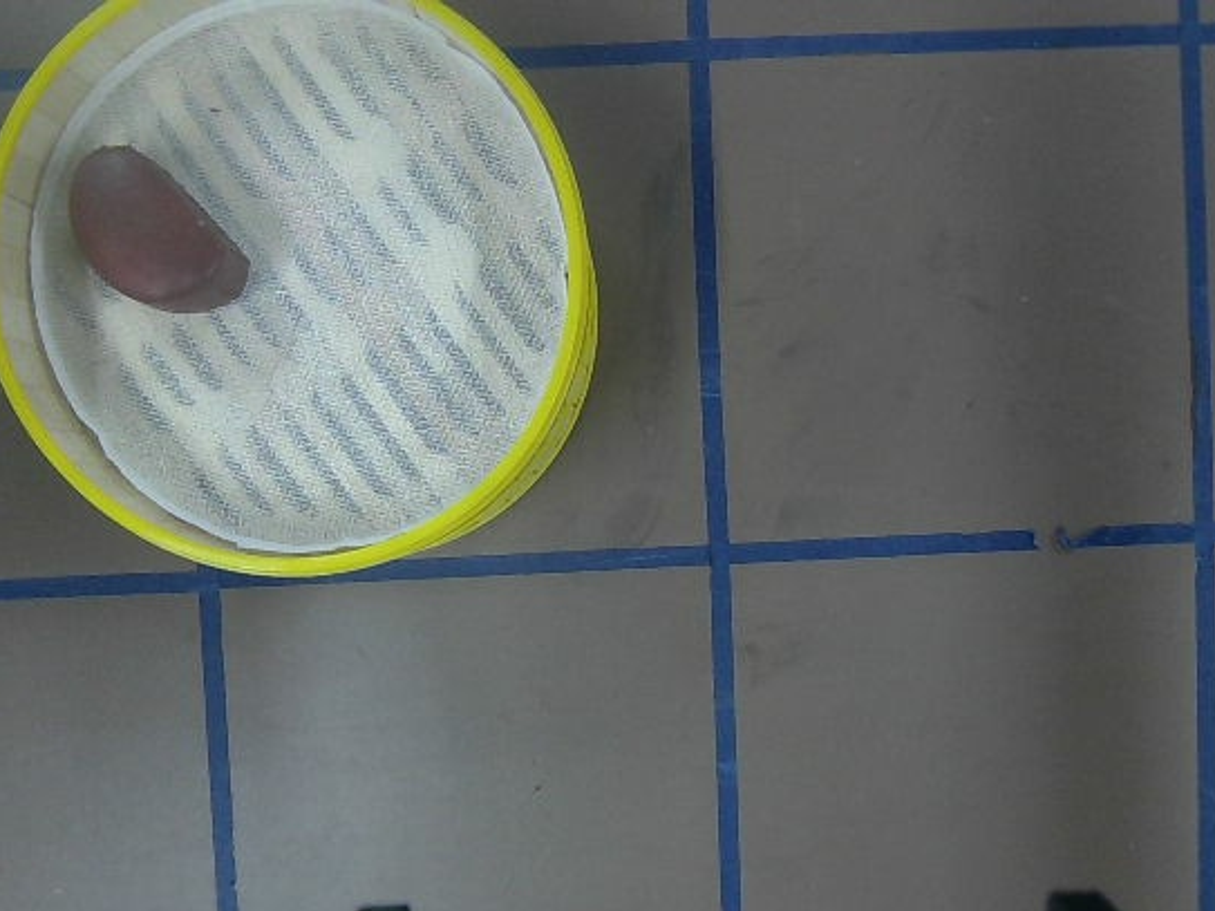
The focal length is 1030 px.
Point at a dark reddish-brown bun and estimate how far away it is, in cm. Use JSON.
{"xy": [155, 227], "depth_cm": 36.3}
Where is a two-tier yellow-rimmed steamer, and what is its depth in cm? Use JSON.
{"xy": [571, 292], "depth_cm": 37.2}
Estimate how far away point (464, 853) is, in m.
0.503
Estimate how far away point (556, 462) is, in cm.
49.5
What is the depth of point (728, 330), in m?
0.493
